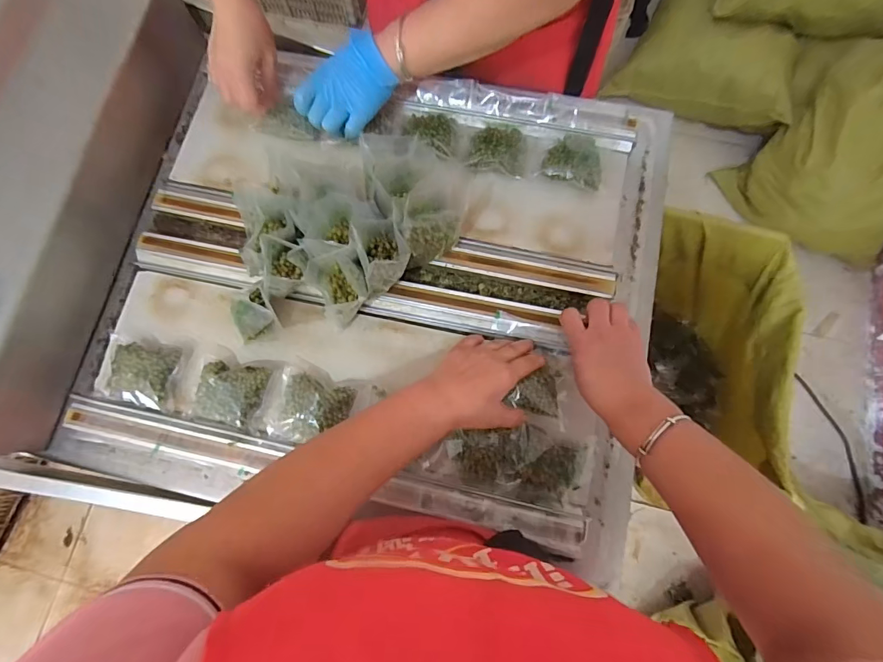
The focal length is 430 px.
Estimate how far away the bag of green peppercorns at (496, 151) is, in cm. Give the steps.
Opposite edges: (467, 150), (526, 150)
True span: about 7.6 cm
Span in the image = 526 - 467 = 59 px
Depth = focal length * true span / span in the image = 430 * 7.6 / 59 = 55.4 cm
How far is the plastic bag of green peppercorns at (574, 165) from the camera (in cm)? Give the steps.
Opposite edges: (539, 167), (601, 167)
True span: about 7.9 cm
Span in the image = 601 - 539 = 62 px
Depth = focal length * true span / span in the image = 430 * 7.9 / 62 = 54.8 cm
